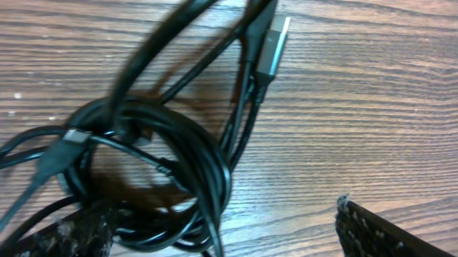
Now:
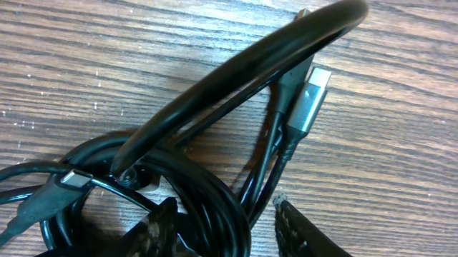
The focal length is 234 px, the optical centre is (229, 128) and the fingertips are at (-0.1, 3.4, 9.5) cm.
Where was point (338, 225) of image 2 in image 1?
[336, 145]
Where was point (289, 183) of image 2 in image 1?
[289, 111]
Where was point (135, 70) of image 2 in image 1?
[139, 20]
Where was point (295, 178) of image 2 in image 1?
[294, 106]
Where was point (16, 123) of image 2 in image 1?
[43, 82]
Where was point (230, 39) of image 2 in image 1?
out of view
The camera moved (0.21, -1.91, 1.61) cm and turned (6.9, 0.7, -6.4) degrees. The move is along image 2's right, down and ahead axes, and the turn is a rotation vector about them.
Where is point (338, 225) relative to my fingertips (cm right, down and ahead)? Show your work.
In image 1: (336, 145)
Lens distortion: small
With the camera's turn undone = (336, 145) rotated by (-6.9, -0.7, 6.4) degrees = (330, 185)
Shift in y = 185 - 225 = -40 px
Pixels from centre = 185 - 128 = 57 px
Depth = (focal length * move down - pixels from centre * move ahead) / shift = (234 * (-1.91) - 57 * 1.61) / (-40) = (-446.94 - 91.77) / (-40) = -538.71 / (-40) = 13.5 cm
Right of the camera = (x - centre x) * depth / focal length = (338 - 229) * 13.5 / 234 = 6.3 cm
Down from the camera = (y - centre y) * depth / focal length = (225 - 128) * 13.5 / 234 = 5.6 cm
From the fingertips = (right, down, depth) - fingertips = (6.3, 5.6, 13.5) - (-0.1, 3.4, 9.5) = (6.4, 2.2, 4.0) cm
Between the fingers? no
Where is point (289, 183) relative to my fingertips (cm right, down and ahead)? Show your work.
In image 1: (289, 111)
Lens distortion: small
With the camera's turn undone = (289, 111) rotated by (-6.9, -0.7, 6.4) degrees = (286, 146)
Shift in y = 146 - 183 = -37 px
Pixels from centre = 146 - 128 = 18 px
Depth = (focal length * move down - pixels from centre * move ahead) / shift = (234 * (-1.91) - 18 * 1.61) / (-37) = (-446.94 - 28.98) / (-37) = -475.92 / (-37) = 12.9 cm
Right of the camera = (x - centre x) * depth / focal length = (289 - 229) * 12.9 / 234 = 3.3 cm
Down from the camera = (y - centre y) * depth / focal length = (183 - 128) * 12.9 / 234 = 3.0 cm
From the fingertips = (right, down, depth) - fingertips = (3.3, 3.0, 12.9) - (-0.1, 3.4, 9.5) = (3.4, -0.4, 3.4) cm
Between the fingers? no
